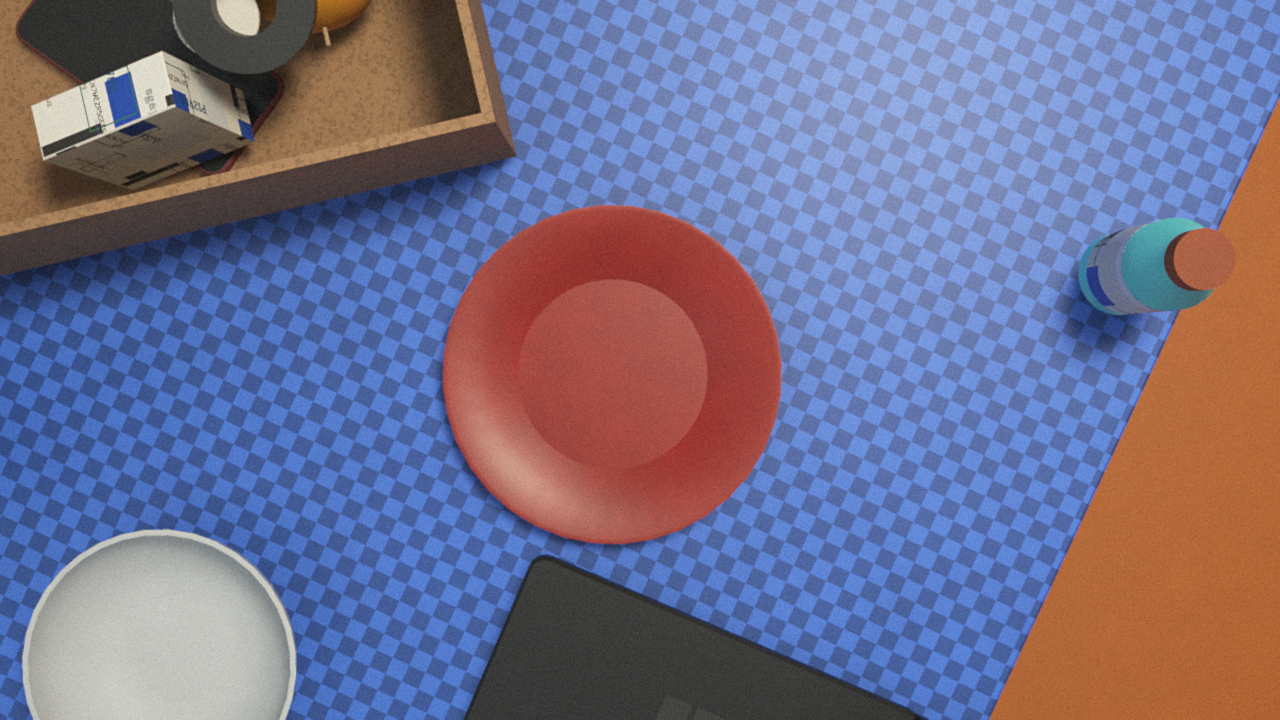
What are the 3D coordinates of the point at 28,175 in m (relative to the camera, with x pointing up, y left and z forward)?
(0.105, 0.347, 0.808)

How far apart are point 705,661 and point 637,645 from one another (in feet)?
0.129

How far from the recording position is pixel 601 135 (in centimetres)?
81.1

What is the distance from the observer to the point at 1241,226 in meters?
1.549

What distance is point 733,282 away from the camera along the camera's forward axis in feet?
2.612

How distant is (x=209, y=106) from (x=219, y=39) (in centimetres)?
4.6

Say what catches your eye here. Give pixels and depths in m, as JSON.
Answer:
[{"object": "plate", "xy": [612, 374], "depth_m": 0.807}, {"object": "box", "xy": [142, 122], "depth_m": 0.719}]

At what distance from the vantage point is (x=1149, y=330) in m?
0.811

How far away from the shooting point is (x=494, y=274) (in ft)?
2.611

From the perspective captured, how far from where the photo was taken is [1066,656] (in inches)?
61.03

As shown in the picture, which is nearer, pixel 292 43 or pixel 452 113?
pixel 292 43

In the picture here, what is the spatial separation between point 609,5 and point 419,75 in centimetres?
11.5

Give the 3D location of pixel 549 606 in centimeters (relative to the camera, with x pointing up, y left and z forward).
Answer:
(-13.8, 5.1, 80.0)

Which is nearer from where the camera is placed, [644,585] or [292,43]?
[292,43]

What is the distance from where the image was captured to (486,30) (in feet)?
2.615

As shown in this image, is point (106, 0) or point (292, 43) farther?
point (106, 0)

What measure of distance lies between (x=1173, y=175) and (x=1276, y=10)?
11.1 cm

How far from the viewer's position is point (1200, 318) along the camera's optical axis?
154.9cm
